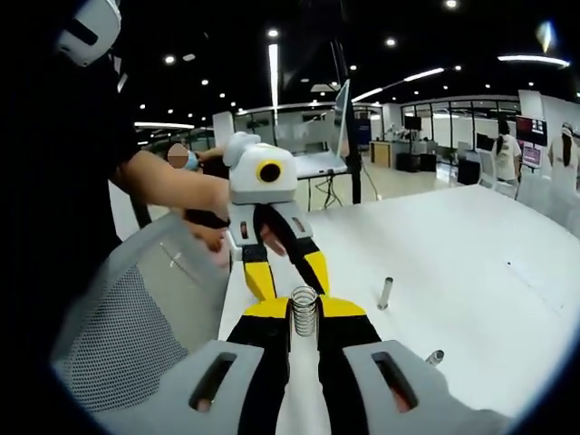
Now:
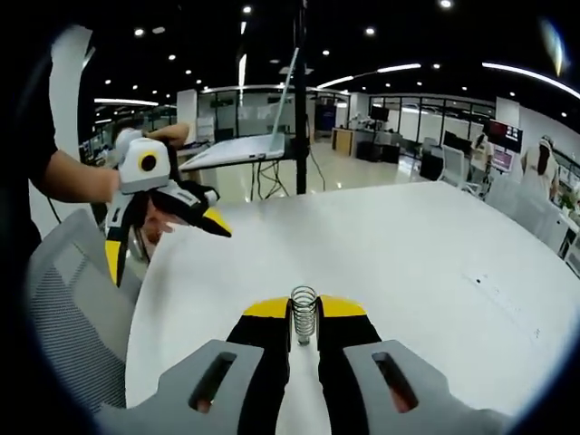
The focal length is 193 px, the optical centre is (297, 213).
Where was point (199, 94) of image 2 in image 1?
[235, 116]
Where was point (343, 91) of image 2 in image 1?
[375, 104]
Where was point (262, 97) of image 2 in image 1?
[296, 116]
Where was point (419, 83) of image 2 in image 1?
[445, 87]
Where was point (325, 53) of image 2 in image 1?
[353, 67]
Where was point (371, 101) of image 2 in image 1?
[402, 111]
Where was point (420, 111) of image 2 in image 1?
[451, 116]
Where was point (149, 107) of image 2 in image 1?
[186, 130]
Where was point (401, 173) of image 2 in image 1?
[439, 181]
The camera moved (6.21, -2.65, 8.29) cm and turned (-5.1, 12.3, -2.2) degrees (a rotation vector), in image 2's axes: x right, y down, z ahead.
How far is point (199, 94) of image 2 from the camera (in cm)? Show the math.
Same point in image 1: (235, 116)
Lens distortion: too large to triangulate
Depth ~ 458.4 cm
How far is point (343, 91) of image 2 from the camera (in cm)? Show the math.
Same point in image 1: (375, 104)
Lens distortion: too large to triangulate
Depth ~ 510.8 cm
